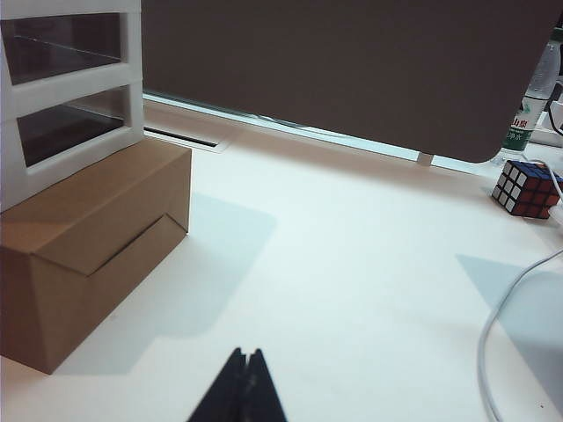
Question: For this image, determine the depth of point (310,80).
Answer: roughly 24.0 inches

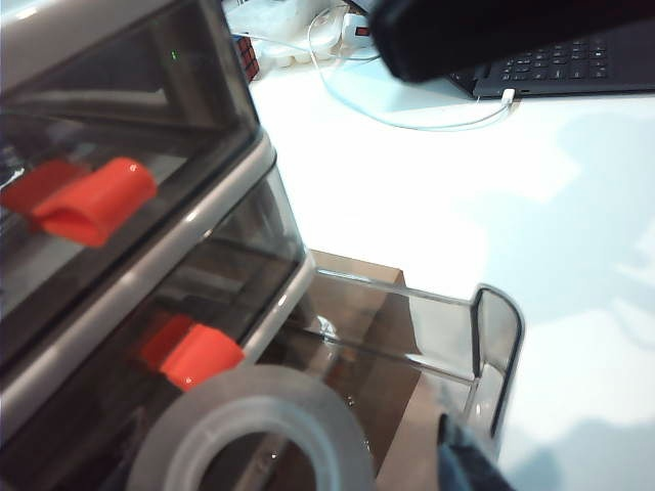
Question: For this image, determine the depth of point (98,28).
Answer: roughly 3.6 inches

